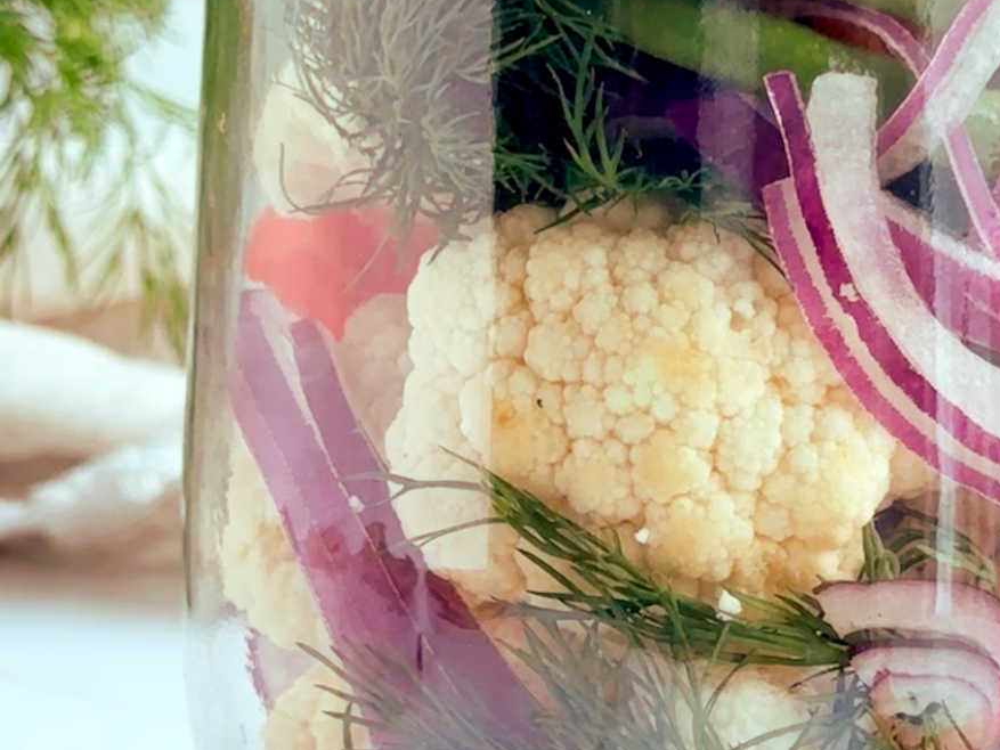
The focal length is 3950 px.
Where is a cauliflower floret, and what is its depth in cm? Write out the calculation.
Pixel: (634, 401)
Endpoints: (413, 328), (888, 492)
Span in the image = √((888 - 413)² + (492 - 328)²) = 503 px
Physical span ≈ 4.5 cm
Distance = focal length × physical span / span in the image = 3950 × 4.5 / 503 = 35.3 cm
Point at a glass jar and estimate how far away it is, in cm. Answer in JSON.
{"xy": [744, 350], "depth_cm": 35.4}
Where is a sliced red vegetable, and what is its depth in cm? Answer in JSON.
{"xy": [909, 414], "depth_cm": 35.6}
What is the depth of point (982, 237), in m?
0.356
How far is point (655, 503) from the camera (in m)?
0.353
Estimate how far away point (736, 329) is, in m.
0.354
